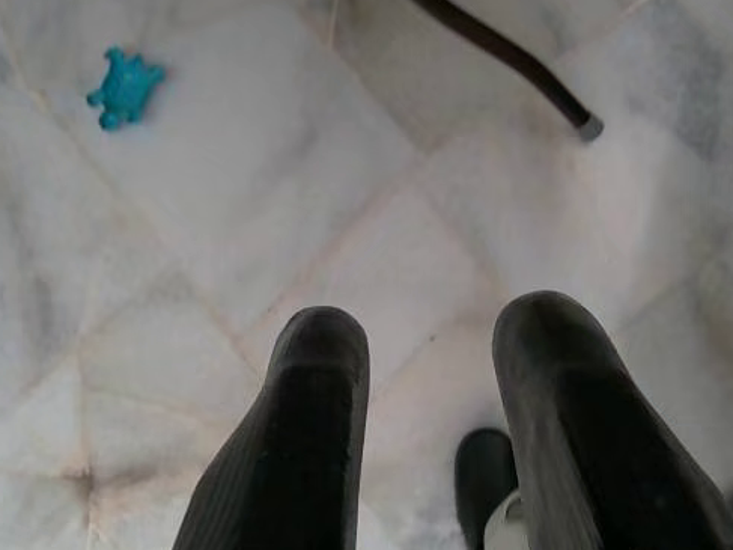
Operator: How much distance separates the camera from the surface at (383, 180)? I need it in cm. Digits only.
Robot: 68.7
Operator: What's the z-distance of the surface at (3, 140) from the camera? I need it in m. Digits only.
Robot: 0.733
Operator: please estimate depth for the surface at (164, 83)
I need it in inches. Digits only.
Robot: 28.5
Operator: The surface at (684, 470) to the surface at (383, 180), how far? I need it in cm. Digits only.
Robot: 63.5
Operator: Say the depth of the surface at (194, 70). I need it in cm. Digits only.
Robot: 72.5
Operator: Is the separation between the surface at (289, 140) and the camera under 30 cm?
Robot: No
